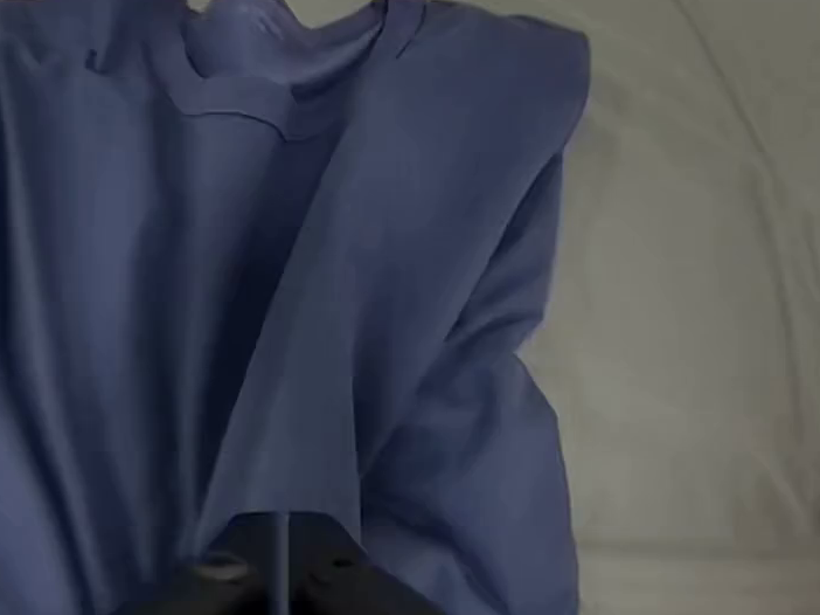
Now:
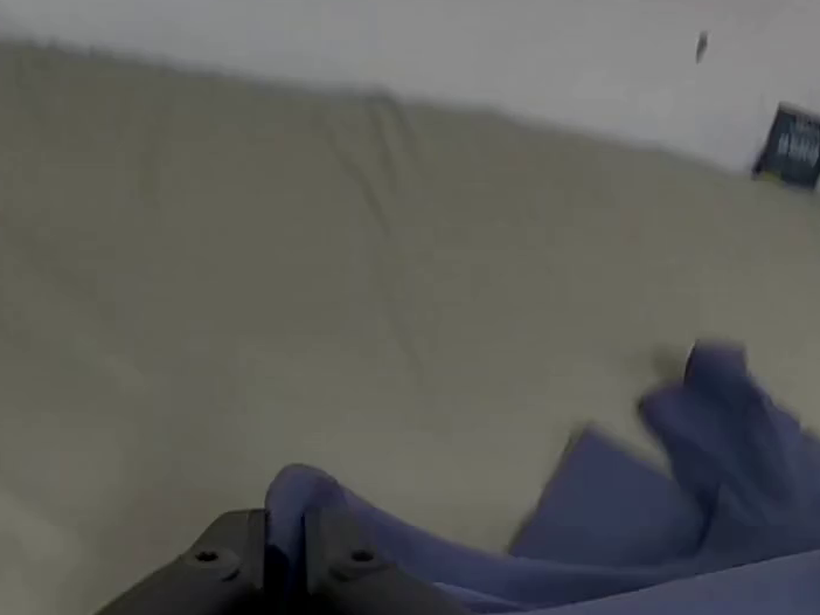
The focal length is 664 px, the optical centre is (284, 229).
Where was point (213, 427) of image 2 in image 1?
hidden
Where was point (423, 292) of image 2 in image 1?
out of view
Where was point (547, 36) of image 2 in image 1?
out of view
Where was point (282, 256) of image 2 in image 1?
out of view
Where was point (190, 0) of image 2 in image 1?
out of view
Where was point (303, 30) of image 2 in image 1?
out of view
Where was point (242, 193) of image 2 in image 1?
out of view
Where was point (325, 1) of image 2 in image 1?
out of view
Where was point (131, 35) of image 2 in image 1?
out of view
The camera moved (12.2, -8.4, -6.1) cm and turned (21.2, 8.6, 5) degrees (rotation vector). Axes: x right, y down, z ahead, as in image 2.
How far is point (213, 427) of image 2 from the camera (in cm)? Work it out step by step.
In image 1: hidden, so can't triangulate
Depth by eye ≈ 40.9 cm
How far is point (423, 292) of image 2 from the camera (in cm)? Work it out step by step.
In image 1: out of view, so can't triangulate
Depth by eye ≈ 56.5 cm
